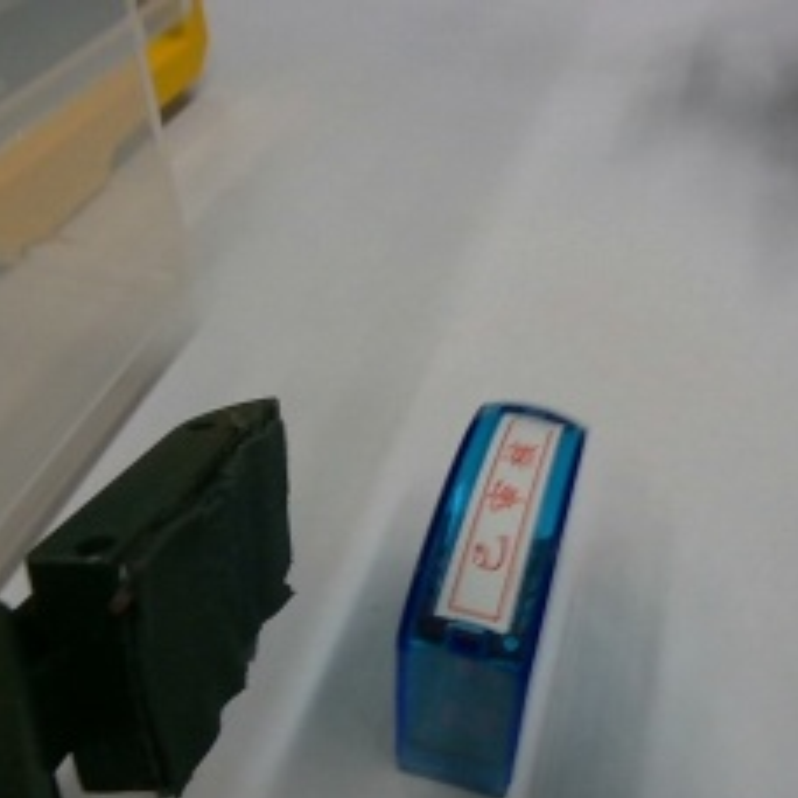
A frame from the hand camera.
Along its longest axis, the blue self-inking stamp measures 6.8 centimeters.
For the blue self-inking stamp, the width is 1.8 centimeters.
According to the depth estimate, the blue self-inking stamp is 10.7 centimeters from the camera.
